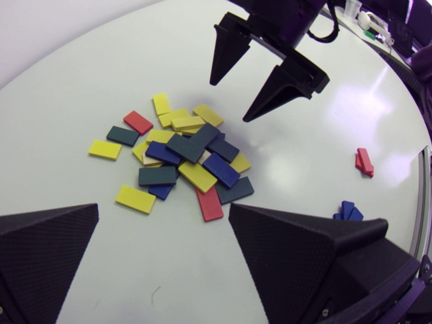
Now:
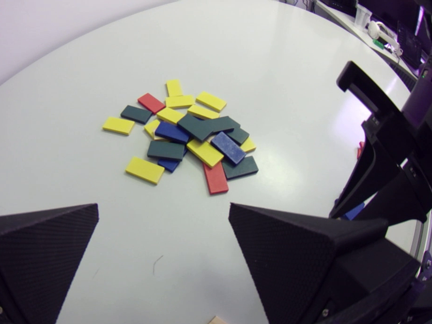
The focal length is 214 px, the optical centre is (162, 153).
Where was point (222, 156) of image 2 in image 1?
[215, 180]
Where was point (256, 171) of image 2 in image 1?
[251, 192]
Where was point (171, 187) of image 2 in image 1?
[164, 215]
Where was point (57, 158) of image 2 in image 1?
[45, 188]
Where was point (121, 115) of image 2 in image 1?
[107, 138]
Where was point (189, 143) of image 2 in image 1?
[181, 167]
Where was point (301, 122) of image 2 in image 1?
[297, 133]
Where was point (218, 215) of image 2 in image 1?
[213, 243]
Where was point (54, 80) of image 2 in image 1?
[36, 98]
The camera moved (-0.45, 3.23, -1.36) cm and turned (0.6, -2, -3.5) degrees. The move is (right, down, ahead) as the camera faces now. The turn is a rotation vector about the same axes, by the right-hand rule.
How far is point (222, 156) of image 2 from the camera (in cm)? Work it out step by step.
In image 1: (215, 180)
Lens distortion: small
Without the rotation = (215, 180) rotated by (-0.6, 2, 3.5) degrees = (221, 186)
Shift in y = 186 - 156 = 30 px
Pixels from centre = 186 - 153 = 33 px
Depth = (focal length * move down - pixels from centre * move ahead) / shift = (214 * 3.23 - 33 * (-1.36)) / 30 = (691.22 - (-44.88)) / 30 = 736.1 / 30 = 24.5 cm
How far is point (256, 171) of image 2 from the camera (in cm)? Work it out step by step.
In image 1: (251, 192)
Lens distortion: too large to triangulate
Estimated depth: about 23.3 cm
